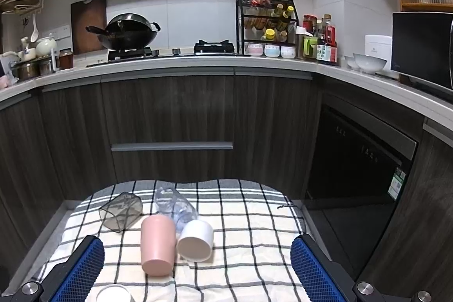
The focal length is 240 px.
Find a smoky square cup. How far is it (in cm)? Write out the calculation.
Location: (120, 211)
Edge pixels: (112, 199), (132, 225)
Span in the image = sqrt((132 - 112)^2 + (225 - 199)^2) = 33 px
Real span ≈ 7.8 cm
Distance = focal length * real span / span in the image = 240 * 7.8 / 33 = 56.7 cm
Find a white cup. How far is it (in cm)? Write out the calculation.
Location: (195, 240)
Edge pixels: (179, 236), (213, 244)
Span in the image = sqrt((213 - 179)^2 + (244 - 236)^2) = 35 px
Real span ≈ 6.5 cm
Distance = focal length * real span / span in the image = 240 * 6.5 / 35 = 44.6 cm
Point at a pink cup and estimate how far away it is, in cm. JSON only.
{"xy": [157, 245], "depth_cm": 41.7}
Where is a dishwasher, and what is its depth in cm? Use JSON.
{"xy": [354, 160], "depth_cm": 71.7}
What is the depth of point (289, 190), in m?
1.208
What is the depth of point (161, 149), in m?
1.126
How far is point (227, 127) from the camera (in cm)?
106.7
